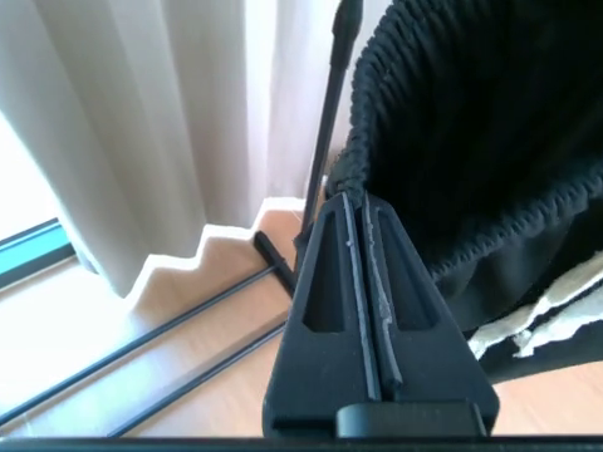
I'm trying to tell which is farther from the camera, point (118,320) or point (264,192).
point (264,192)

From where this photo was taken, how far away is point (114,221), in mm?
918

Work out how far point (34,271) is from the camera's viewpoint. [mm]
1105

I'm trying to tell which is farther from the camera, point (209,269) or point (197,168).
point (209,269)

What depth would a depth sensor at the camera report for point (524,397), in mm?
1009

